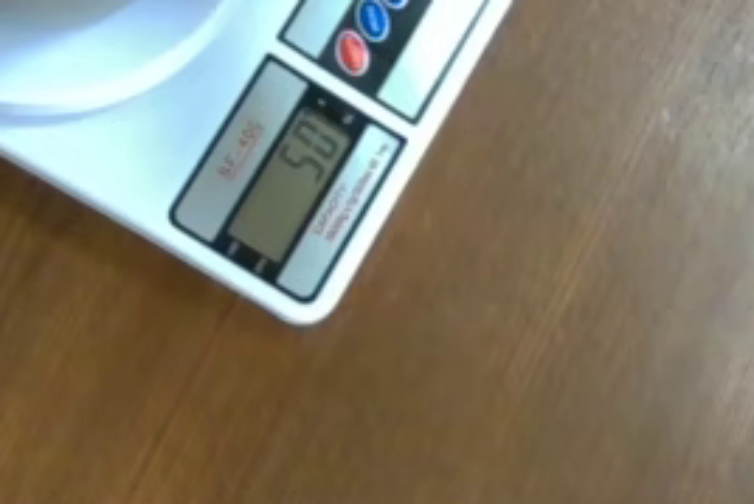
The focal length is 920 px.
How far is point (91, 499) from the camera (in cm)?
30.6
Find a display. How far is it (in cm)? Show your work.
Position in the image: (291, 184)
Endpoints: (251, 249), (328, 122)
Apparent size = sqrt((328 - 251)**2 + (249 - 122)**2) = 149 px
True size ~ 5.1 cm
Depth = focal length * true size / apparent size = 920 * 5.1 / 149 = 31.5 cm
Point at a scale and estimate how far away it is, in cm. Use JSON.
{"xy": [215, 80], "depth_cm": 30.5}
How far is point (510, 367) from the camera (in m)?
0.319
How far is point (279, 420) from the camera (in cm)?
31.3
